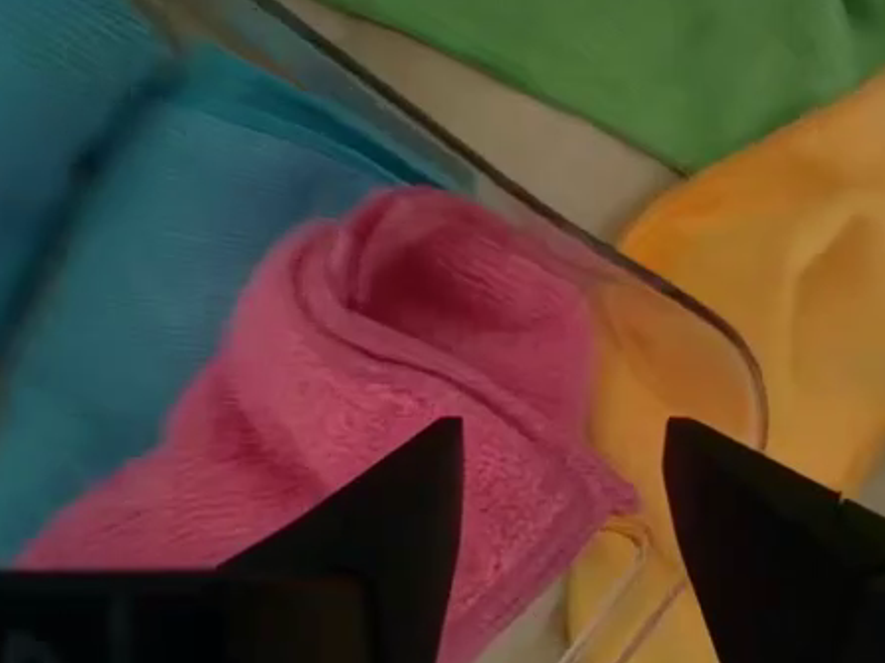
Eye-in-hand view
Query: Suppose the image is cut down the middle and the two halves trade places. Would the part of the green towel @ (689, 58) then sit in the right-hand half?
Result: no
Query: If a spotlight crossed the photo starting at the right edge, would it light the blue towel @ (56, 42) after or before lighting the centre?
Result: after
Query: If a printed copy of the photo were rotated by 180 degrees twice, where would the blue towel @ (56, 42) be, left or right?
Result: left
